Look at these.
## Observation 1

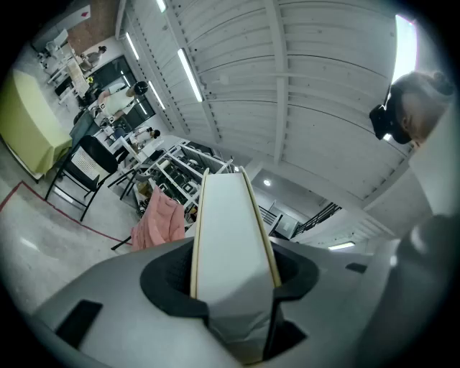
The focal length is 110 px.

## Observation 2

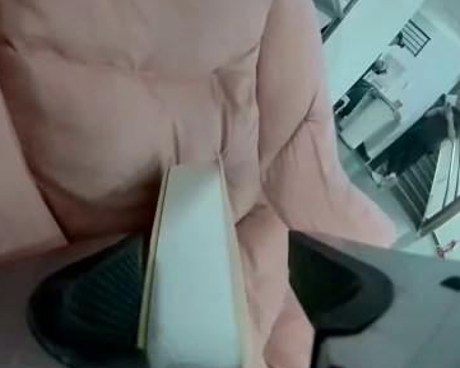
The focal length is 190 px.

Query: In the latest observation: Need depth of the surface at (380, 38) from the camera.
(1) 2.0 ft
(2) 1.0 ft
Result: (1)
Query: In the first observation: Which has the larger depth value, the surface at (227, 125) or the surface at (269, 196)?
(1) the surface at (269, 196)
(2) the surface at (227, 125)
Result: (1)
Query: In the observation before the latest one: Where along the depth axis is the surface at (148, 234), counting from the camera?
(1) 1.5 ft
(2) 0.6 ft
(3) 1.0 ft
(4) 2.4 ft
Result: (4)
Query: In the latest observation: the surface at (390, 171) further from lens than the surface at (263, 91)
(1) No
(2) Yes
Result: (2)
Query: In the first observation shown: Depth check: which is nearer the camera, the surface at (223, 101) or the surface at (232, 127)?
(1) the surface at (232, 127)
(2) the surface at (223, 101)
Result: (2)
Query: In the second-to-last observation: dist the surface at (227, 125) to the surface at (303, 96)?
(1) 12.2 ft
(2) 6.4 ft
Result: (2)
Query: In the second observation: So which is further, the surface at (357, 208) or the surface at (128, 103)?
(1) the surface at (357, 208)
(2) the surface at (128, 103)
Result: (1)
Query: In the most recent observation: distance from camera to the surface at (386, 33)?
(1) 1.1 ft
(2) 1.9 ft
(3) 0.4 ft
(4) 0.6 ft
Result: (2)
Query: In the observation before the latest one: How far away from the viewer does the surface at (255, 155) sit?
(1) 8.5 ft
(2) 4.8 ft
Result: (1)
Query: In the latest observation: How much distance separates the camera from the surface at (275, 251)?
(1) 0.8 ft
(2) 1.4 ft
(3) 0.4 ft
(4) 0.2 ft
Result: (2)
